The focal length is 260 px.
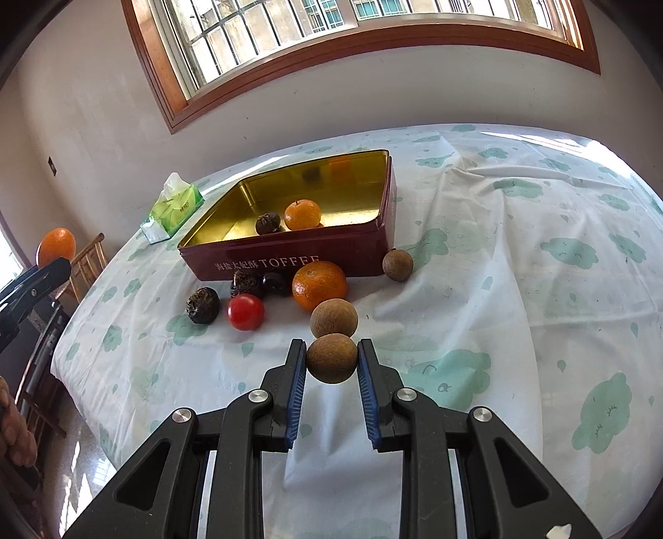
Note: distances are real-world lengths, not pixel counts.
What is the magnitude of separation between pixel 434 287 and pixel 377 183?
200 millimetres

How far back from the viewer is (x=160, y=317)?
0.258 meters

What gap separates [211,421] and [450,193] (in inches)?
11.28

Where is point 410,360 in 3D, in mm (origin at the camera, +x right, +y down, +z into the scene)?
(50, 49, 150)

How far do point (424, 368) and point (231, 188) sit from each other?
353 millimetres

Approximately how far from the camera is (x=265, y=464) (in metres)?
0.122

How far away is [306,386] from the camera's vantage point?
0.155 meters

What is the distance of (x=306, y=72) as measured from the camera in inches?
21.33

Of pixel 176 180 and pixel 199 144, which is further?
pixel 199 144

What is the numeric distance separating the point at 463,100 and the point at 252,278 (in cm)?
69.5

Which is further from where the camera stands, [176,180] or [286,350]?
[176,180]

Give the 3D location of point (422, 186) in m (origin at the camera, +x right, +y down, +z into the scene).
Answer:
(0.117, -0.122, 0.296)

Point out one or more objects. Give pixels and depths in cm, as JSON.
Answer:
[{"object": "cherry tomato", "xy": [246, 311], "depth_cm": 19.4}, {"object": "mandarin", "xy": [319, 285], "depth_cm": 18.1}, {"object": "table", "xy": [538, 290], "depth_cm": 14.7}, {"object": "brown longan", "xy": [331, 358], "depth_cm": 10.4}]

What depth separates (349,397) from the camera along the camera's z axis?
143mm

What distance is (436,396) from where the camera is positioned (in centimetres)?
12.4

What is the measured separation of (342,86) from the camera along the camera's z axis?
1.820 ft

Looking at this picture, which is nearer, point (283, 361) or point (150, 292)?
point (283, 361)

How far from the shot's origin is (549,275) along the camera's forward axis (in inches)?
5.95
